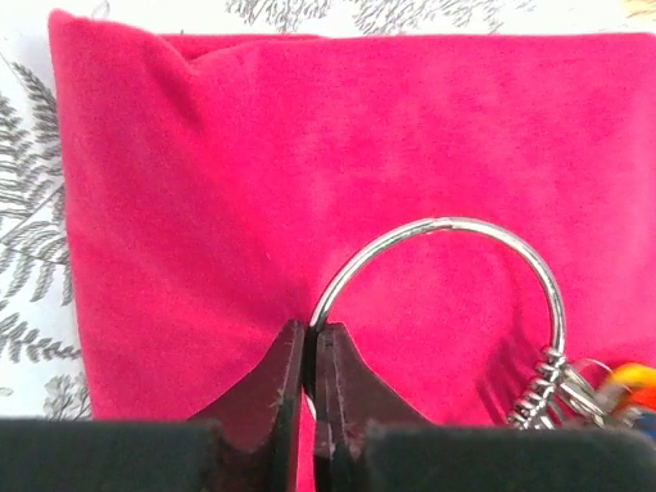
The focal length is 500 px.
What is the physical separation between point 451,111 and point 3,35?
0.142 metres

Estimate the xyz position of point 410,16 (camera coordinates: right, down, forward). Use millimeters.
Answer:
(28, -78, 174)

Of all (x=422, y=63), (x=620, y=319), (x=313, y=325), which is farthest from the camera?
(x=620, y=319)

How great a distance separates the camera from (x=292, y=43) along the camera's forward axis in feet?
0.496

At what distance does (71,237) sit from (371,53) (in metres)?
0.108

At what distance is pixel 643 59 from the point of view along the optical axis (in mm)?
172

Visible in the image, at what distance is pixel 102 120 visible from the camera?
136 millimetres

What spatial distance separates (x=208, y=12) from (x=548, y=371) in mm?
164

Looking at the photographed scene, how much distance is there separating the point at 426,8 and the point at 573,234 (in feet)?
0.303

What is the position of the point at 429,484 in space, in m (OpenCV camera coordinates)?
(0.006, 0.015, 0.030)

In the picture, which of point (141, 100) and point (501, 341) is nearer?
point (141, 100)

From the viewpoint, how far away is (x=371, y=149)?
0.157 m

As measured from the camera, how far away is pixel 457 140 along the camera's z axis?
0.162 metres

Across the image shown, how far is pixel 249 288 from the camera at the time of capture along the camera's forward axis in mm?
156

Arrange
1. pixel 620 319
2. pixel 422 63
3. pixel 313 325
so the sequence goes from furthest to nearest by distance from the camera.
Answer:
1. pixel 620 319
2. pixel 422 63
3. pixel 313 325

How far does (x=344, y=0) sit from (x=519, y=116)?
2.74 inches

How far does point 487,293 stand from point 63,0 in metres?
0.165

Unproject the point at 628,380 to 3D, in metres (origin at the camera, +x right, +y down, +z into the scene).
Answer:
(0.106, 0.047, 0.173)

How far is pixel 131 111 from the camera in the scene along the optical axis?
0.136m

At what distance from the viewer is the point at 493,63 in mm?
162

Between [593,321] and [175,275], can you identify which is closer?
[175,275]

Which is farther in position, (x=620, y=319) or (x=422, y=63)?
(x=620, y=319)

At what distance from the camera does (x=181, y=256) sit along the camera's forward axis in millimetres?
151
